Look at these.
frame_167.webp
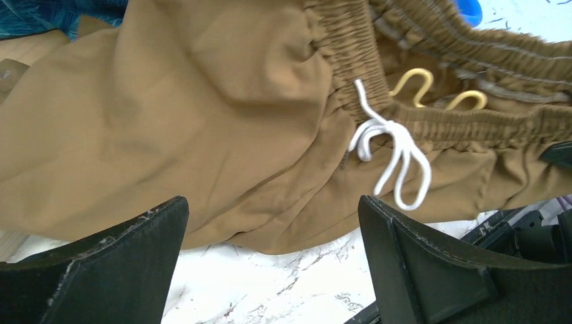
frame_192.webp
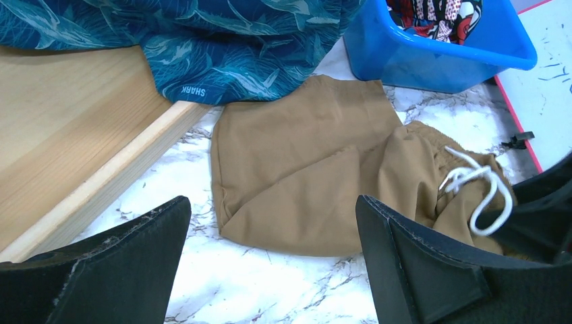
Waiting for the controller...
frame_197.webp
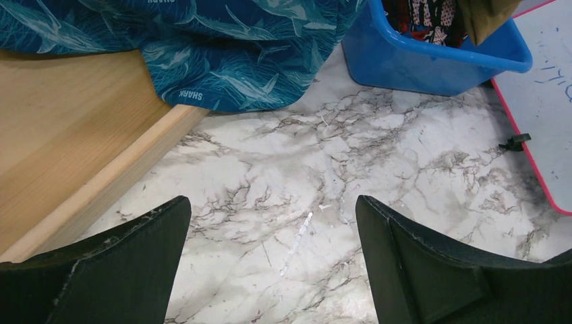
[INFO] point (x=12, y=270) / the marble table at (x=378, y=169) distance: 433 mm
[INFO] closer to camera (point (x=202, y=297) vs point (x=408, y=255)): point (x=408, y=255)
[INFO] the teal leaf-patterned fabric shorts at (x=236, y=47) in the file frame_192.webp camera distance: 351 mm
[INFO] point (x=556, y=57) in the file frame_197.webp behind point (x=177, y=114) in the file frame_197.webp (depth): 239 mm
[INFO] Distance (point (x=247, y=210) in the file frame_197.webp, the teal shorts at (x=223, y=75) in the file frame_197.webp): 163 mm
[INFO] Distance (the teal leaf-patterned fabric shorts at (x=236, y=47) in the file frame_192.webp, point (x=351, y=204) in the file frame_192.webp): 229 mm
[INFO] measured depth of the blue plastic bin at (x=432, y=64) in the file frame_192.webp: 444 mm
